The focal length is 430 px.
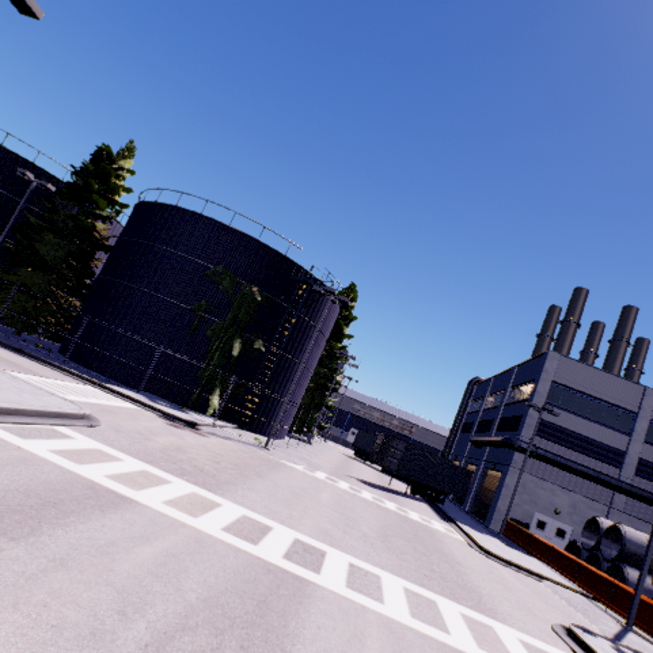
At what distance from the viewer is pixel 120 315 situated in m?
29.2

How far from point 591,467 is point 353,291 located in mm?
28813

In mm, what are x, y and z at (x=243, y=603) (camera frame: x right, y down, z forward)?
(-1204, 4054, 6132)

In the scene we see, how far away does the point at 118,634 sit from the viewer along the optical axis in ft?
14.7

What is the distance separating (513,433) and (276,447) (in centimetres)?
2062

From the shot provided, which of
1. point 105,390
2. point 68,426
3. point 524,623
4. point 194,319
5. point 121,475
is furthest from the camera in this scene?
point 194,319

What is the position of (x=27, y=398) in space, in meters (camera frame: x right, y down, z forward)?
(-8.38, 2.07, 12.55)

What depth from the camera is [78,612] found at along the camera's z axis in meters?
4.57

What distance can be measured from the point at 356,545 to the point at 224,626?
7.31 meters

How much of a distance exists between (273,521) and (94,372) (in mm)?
21546

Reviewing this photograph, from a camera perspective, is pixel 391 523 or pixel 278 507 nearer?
pixel 278 507

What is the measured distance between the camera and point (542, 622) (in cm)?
1154

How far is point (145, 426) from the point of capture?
17081 mm

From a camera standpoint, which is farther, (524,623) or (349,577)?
(524,623)

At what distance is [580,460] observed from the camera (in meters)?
32.5

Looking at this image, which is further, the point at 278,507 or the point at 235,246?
the point at 235,246

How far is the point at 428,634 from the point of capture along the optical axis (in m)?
7.57

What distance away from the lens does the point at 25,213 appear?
35.3 metres

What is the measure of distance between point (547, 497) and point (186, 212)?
33.9 meters

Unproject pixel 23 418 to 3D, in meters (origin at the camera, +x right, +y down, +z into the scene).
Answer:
(-7.51, 2.34, 11.05)

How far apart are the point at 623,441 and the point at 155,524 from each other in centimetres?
3682

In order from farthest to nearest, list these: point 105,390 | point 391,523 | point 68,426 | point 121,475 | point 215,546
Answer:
point 105,390 > point 391,523 > point 68,426 > point 121,475 > point 215,546

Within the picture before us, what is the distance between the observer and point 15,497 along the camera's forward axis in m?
6.74
